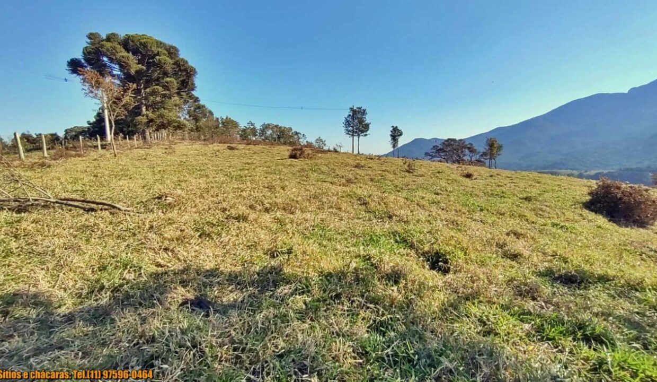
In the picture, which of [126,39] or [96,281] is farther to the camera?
[126,39]

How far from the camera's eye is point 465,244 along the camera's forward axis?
12.3ft

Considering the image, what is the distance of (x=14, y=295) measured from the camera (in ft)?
7.13

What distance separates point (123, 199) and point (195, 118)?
3430 cm

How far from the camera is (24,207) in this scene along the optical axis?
4.28m

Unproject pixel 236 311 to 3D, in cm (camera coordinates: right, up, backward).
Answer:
(-80, -105, -212)

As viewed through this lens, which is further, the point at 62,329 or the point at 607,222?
the point at 607,222

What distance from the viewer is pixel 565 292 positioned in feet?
8.58

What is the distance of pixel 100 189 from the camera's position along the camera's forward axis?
603 cm

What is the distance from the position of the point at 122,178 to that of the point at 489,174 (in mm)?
18356

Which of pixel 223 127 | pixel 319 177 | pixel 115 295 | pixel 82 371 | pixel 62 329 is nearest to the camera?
pixel 82 371

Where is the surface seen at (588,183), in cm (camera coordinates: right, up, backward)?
(1477, 44, -1374)

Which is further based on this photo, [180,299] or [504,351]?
[180,299]

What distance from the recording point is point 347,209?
5.56 metres

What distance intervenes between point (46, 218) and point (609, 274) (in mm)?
8073

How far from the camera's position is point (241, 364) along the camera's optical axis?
164cm

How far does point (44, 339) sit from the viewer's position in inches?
69.1

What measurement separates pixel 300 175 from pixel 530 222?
7.51m

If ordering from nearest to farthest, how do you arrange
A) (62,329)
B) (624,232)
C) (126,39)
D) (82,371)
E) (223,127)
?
(82,371)
(62,329)
(624,232)
(126,39)
(223,127)

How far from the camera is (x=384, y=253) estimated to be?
3.45m

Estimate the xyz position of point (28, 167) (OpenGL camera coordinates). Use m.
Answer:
(-10.91, 0.84, -8.80)

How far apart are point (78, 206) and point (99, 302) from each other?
3422 millimetres

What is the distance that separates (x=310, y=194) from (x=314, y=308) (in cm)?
469
